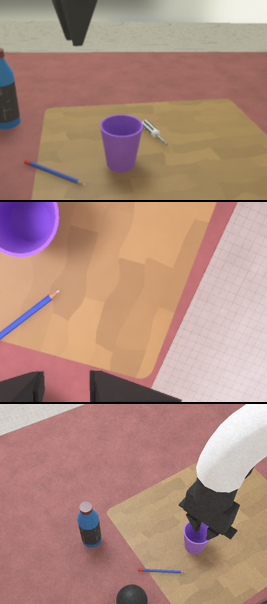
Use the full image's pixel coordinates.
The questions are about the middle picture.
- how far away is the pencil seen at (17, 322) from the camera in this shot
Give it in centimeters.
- approx. 36.5 cm
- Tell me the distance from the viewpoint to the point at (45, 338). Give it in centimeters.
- approx. 38.1 cm
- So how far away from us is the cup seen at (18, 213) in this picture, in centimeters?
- approx. 34.9 cm
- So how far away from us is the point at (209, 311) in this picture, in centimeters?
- approx. 119.7 cm
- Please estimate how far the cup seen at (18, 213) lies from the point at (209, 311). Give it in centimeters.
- approx. 94.0 cm
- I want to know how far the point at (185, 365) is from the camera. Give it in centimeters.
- approx. 122.0 cm
